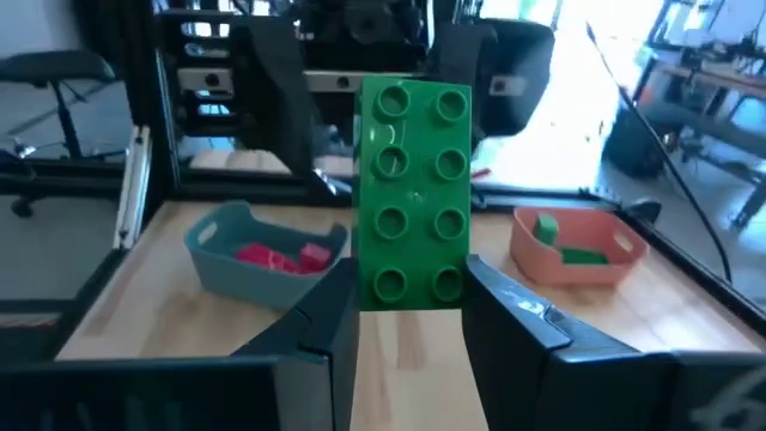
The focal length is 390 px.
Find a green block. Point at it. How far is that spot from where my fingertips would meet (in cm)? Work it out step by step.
Where the fingertips would meet: pixel (419, 279), depth ~ 10.9 cm
Green block: pixel (411, 231), depth ~ 10.4 cm
Ahead = object depth - fingertip depth = 10.4 - 10.9 = -0.5 cm
Right of the fingertips ~ -0.3 cm
Down from the fingertips ~ -1.3 cm
Straight-line distance = sqrt(ahead**2 + right**2 + down**2) = sqrt((-0.5)**2 + (-0.3)**2 + (-1.3)**2) = 1.4 cm
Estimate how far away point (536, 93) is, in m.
0.198
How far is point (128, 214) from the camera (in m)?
0.451
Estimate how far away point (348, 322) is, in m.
0.081
